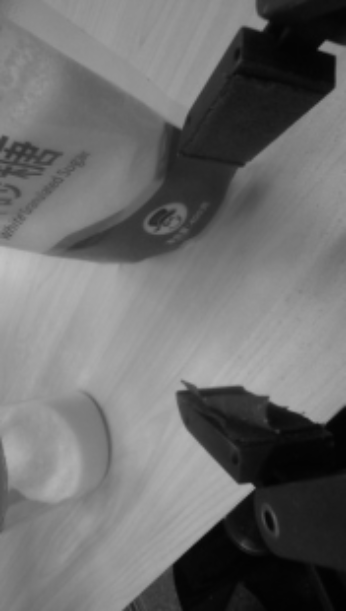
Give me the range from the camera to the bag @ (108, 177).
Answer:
Looks like 4.8 in.
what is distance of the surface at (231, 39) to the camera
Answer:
It's 6.9 in away.
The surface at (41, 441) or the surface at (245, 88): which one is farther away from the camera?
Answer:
My answer is the surface at (41, 441).
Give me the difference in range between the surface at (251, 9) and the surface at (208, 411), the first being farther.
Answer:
Around 3.4 in, I think.
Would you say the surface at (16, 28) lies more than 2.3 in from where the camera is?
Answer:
Yep.
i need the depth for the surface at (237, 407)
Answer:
Roughly 3.2 in from the viewpoint.
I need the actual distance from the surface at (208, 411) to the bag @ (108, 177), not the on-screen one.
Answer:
Straight line: 3.7 in.
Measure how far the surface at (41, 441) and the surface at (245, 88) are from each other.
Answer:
My estimate is 8.6 in.
